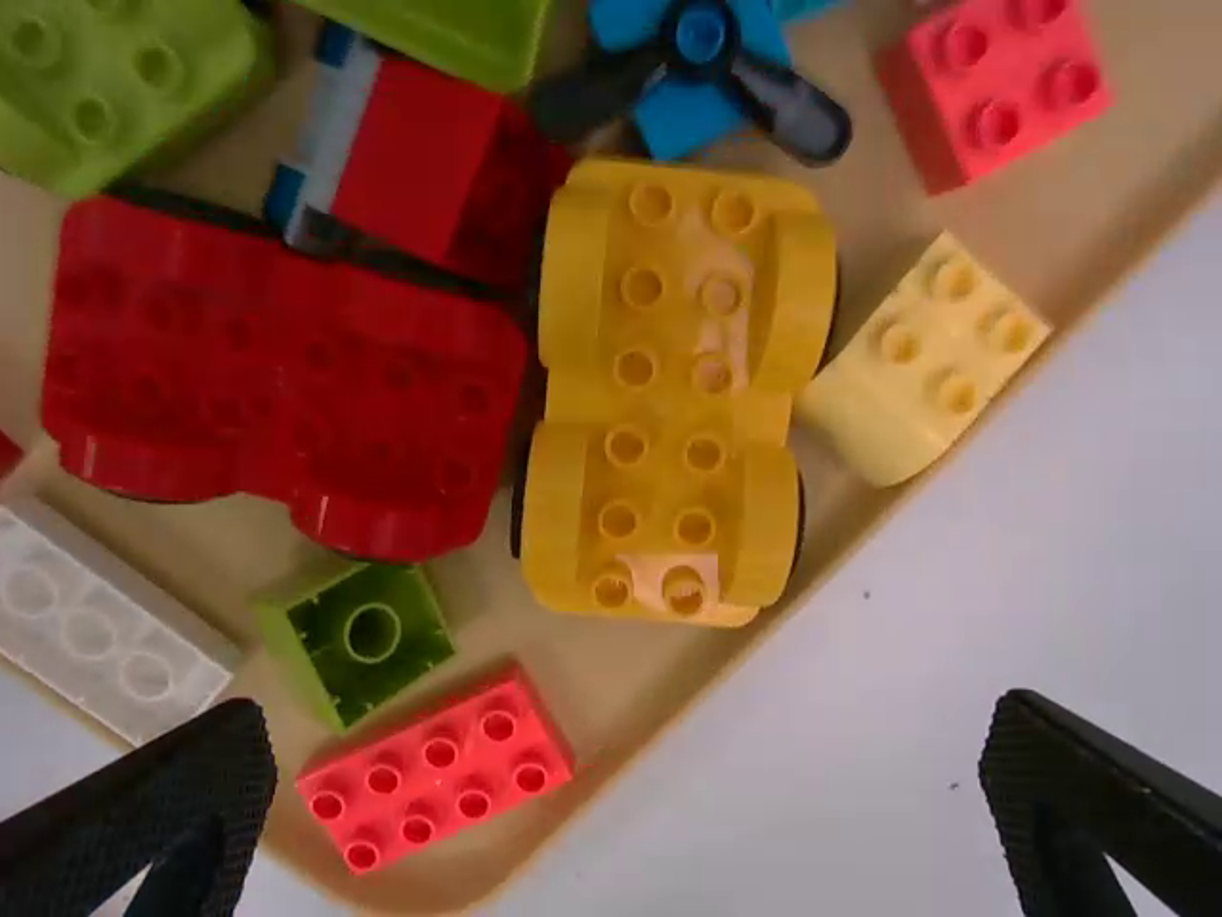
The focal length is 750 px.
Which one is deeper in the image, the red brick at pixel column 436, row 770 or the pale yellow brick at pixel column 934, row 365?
red brick
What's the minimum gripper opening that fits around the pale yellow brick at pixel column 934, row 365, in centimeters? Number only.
3.0
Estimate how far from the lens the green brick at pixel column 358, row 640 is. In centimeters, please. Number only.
17.1
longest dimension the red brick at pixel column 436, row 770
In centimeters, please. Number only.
6.4
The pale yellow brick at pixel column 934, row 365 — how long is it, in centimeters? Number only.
4.8
